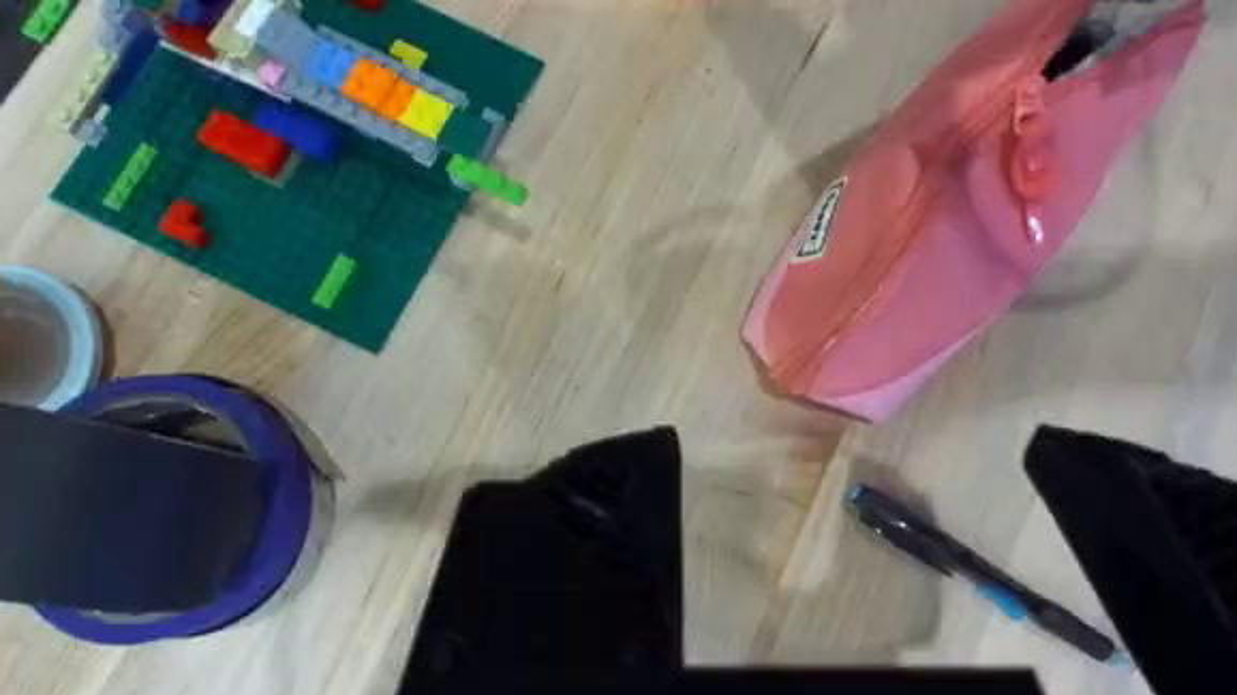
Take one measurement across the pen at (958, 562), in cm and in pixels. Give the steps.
True size ≈ 14.3 cm
Edge pixels: (848, 494), (1121, 664)
Size in pixels = sqrt((1121 - 848)^2 + (664 - 494)^2) = 322 px
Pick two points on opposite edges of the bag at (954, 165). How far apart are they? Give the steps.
True size ≈ 9.1 cm
Edge pixels: (895, 113), (1056, 254)
Size in pixels = sqrt((1056 - 895)^2 + (254 - 113)^2) = 214 px
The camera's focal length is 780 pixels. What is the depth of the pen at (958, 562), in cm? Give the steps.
Depth = focal length * true size / size in pixels = 780 * 14.3 / 322 = 34.6 cm
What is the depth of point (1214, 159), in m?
0.395
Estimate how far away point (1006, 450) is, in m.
0.358
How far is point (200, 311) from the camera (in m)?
0.341
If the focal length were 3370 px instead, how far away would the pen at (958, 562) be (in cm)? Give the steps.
Depth = focal length * true size / size in pixels = 3370 * 14.3 / 322 = 149.7 cm
